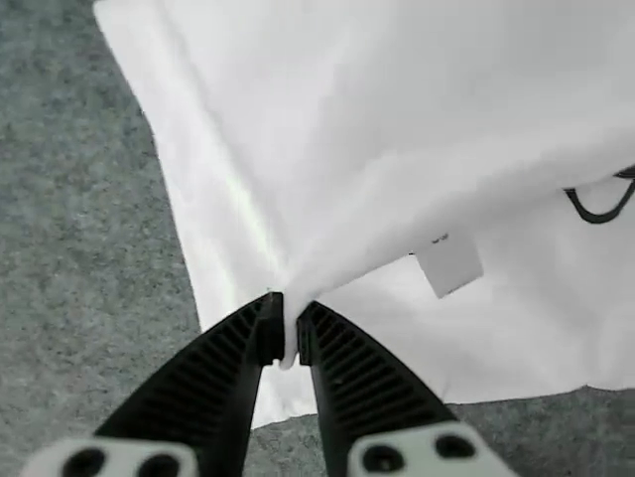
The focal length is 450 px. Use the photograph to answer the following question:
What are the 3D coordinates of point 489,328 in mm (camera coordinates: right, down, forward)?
(69, 35, 168)

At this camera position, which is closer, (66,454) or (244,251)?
(66,454)

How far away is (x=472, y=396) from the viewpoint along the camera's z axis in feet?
0.59

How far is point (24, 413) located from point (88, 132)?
13.5cm

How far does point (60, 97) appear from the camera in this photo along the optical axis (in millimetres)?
150

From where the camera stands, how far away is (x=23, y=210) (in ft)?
0.54

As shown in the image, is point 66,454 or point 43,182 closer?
point 66,454

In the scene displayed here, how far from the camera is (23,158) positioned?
15.8 centimetres

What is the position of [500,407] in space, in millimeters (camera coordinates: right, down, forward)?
(84, 75, 195)

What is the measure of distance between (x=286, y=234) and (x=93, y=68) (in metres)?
0.08

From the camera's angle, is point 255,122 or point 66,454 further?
point 255,122

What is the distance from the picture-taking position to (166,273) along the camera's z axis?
0.17 m

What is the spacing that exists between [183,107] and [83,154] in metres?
0.04

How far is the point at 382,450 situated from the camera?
0.240 ft

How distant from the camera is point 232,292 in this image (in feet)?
0.56

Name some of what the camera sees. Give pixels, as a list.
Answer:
- shirt [397,149]

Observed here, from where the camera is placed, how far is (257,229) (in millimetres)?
156

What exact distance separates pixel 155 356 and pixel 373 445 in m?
0.14
